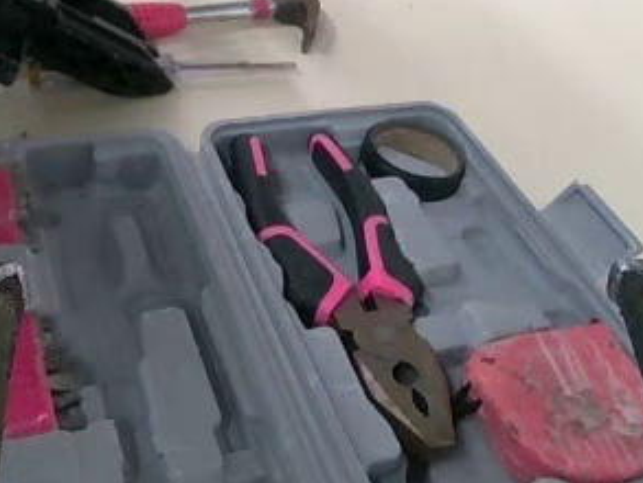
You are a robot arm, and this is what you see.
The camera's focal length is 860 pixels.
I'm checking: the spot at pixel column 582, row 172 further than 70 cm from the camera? No
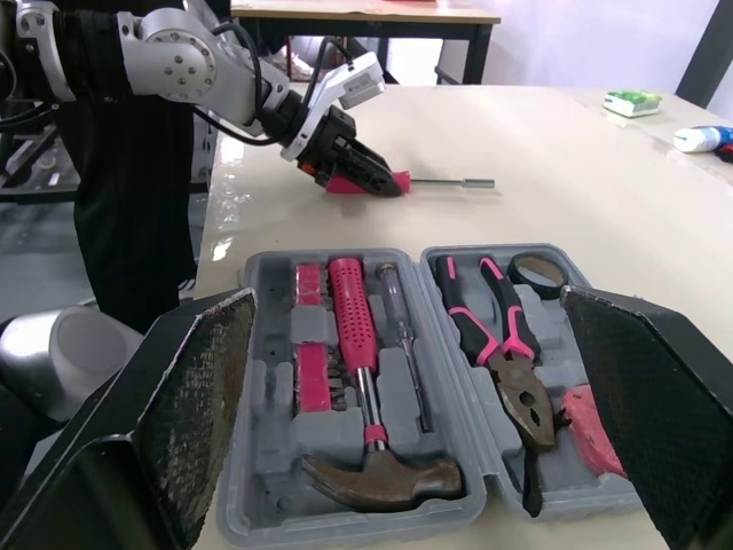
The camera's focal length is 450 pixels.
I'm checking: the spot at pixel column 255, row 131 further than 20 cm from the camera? Yes
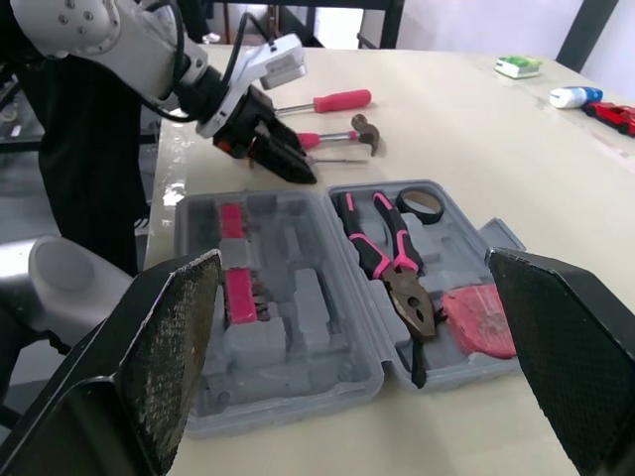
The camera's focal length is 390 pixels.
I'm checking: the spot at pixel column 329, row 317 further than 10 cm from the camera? Yes
